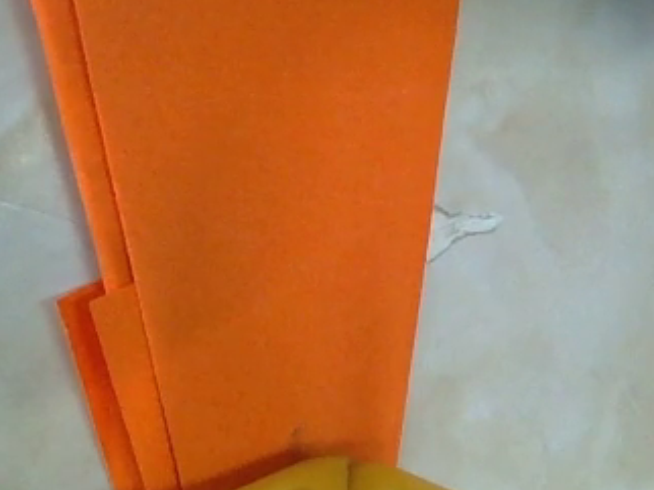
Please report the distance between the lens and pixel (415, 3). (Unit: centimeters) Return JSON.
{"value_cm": 9.6}
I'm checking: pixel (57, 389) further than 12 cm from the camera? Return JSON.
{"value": false}
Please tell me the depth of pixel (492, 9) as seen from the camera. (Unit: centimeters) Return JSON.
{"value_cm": 10.4}
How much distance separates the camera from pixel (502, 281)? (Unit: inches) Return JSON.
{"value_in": 4.3}
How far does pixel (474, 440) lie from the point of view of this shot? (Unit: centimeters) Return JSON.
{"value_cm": 10.8}
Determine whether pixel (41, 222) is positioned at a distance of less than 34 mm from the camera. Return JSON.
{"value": false}
